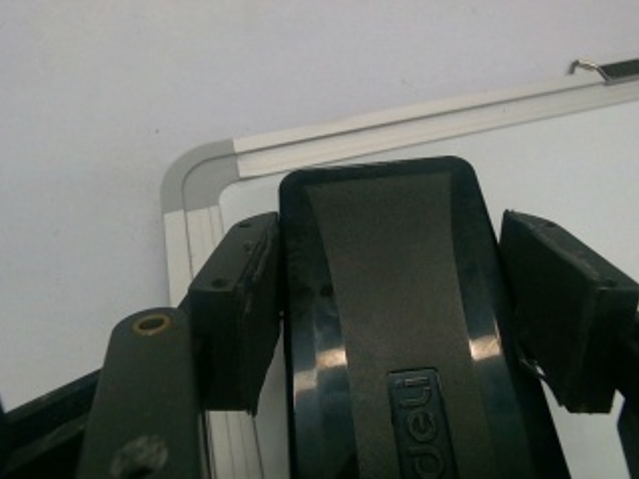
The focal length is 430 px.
depth at point x=132, y=286: 13.4 cm
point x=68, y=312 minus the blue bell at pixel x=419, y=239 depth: Not in view
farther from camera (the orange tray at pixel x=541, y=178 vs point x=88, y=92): No orange tray in view
point x=244, y=278 depth from viewpoint: 7.3 cm
